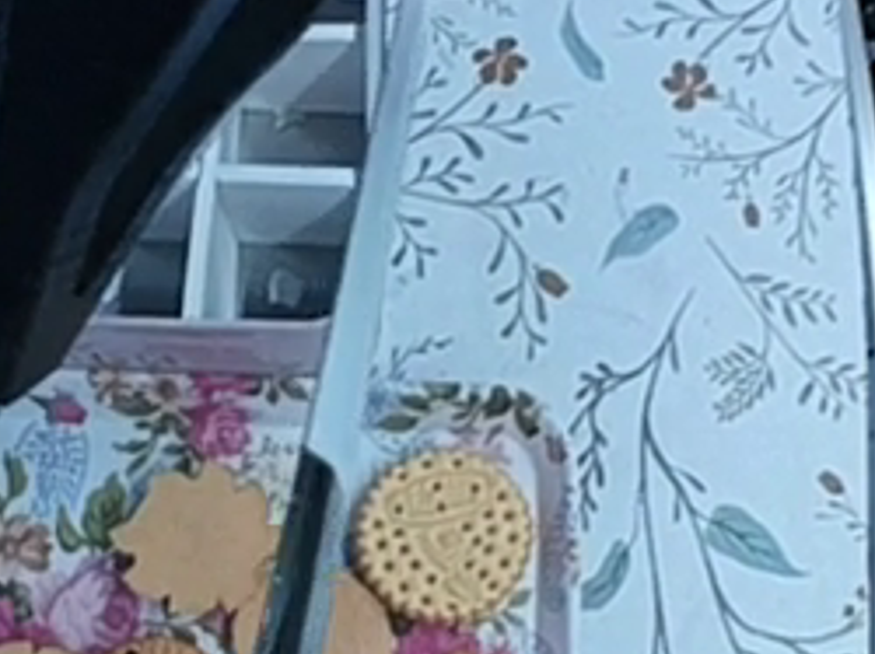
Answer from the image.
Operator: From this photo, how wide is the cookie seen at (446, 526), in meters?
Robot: 0.048 meters.
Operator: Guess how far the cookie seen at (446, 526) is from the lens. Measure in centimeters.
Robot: 31.4 centimeters.
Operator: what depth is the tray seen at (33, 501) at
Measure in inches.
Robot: 13.2 inches.
